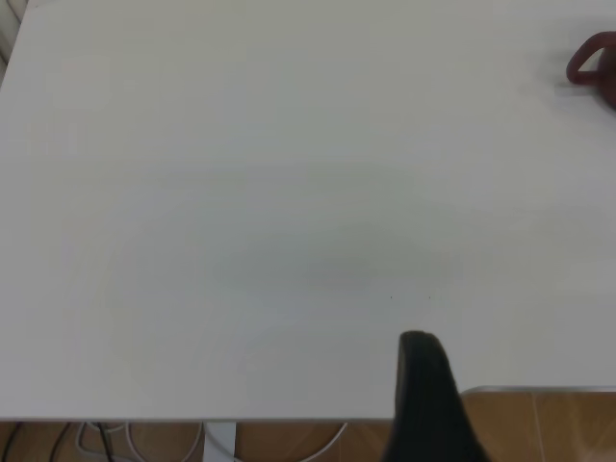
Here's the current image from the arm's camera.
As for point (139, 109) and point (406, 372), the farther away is point (139, 109).
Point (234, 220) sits 527 mm from the camera.
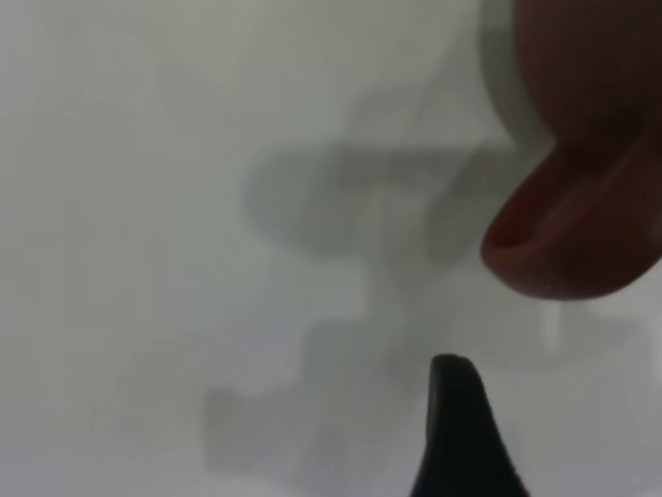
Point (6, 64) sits 202 mm from the camera.
